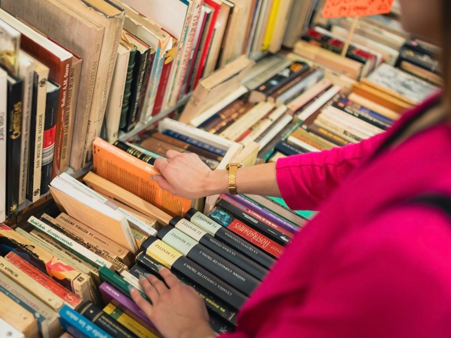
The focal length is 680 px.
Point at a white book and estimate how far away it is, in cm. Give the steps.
Location: (25, 119)
Endpoints: (22, 203), (27, 56)
Apparent size = sqrt((27 - 22)^2 + (203 - 56)^2) = 147 px
Physical size: about 22.7 cm
Distance from the camera = focal length * physical size / apparent size = 680 * 22.7 / 147 = 105.0 cm
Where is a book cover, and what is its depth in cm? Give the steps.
Location: (13, 143)
Endpoints: (12, 216), (14, 78)
Apparent size = sqrt((14 - 12)^2 + (216 - 78)^2) = 138 px
Physical size: about 22.0 cm
Distance from the camera = focal length * physical size / apparent size = 680 * 22.0 / 138 = 108.4 cm
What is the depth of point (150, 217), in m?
1.269
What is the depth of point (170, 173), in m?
1.205
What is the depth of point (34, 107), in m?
1.067
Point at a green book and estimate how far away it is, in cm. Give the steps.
Location: (128, 88)
Endpoints: (121, 128), (134, 45)
Apparent size = sqrt((134 - 121)^2 + (128 - 45)^2) = 84 px
Physical size: about 15.8 cm
Distance from the camera = focal length * physical size / apparent size = 680 * 15.8 / 84 = 127.9 cm
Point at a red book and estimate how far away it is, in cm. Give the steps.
Location: (59, 79)
Endpoints: (46, 48), (58, 173)
Apparent size = sqrt((58 - 46)^2 + (173 - 48)^2) = 126 px
Physical size: about 20.3 cm
Distance from the camera = focal length * physical size / apparent size = 680 * 20.3 / 126 = 109.6 cm
